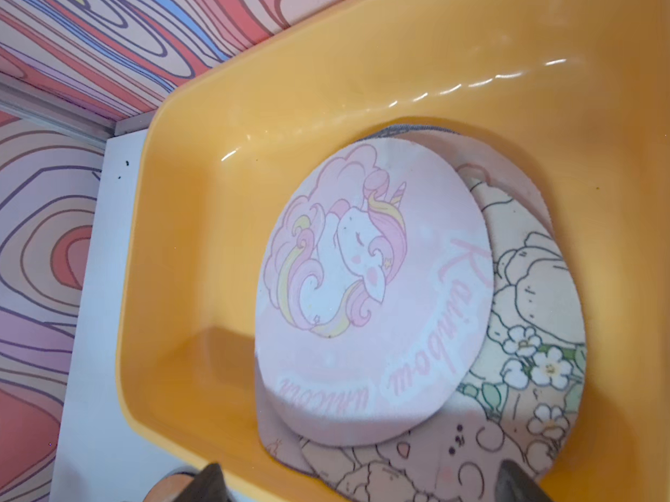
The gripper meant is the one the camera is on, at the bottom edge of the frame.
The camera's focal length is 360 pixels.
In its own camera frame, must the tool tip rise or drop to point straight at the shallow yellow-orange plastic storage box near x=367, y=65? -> Up
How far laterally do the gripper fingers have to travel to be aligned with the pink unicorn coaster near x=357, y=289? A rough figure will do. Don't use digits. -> Nine millimetres left
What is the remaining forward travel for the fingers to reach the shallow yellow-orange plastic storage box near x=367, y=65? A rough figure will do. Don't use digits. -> Two hundred five millimetres
